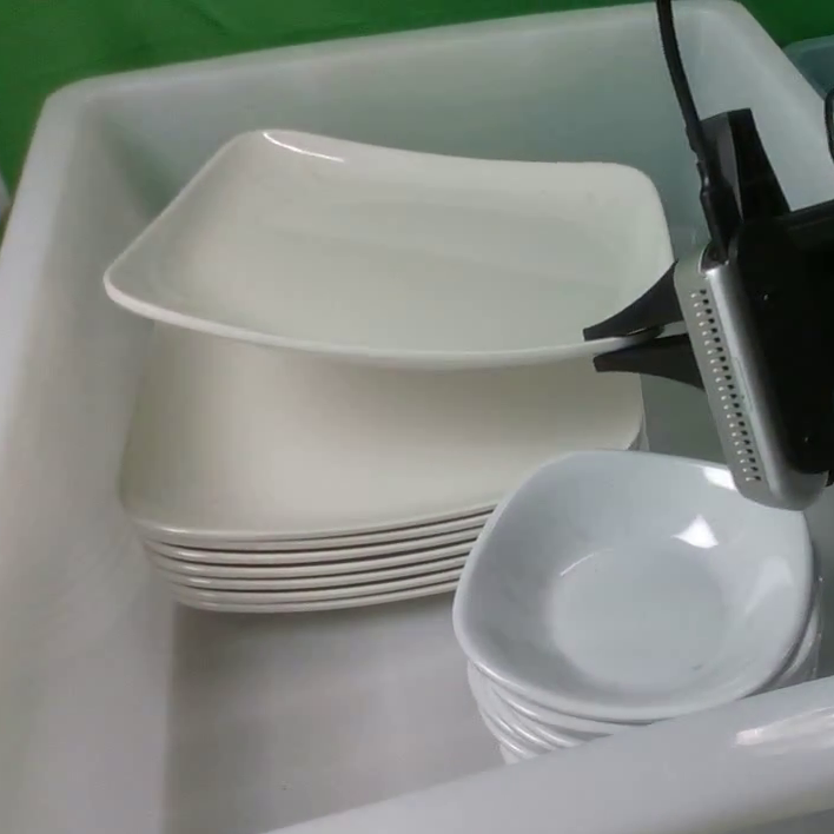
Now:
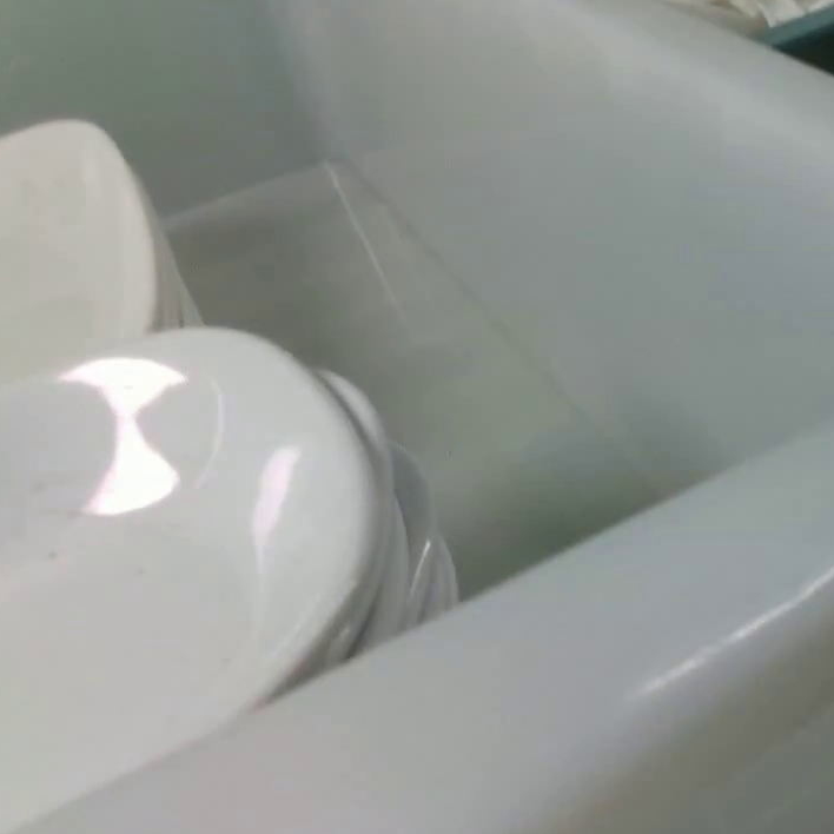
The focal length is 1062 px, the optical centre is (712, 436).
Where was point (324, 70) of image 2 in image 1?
hidden
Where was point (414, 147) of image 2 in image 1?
hidden
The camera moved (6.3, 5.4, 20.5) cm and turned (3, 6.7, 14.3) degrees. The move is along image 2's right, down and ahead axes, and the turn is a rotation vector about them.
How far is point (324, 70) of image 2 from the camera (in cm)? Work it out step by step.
In image 1: hidden, so can't triangulate
Depth ≈ 49.4 cm
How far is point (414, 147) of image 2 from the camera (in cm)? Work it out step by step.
In image 1: hidden, so can't triangulate
Depth ≈ 42.2 cm
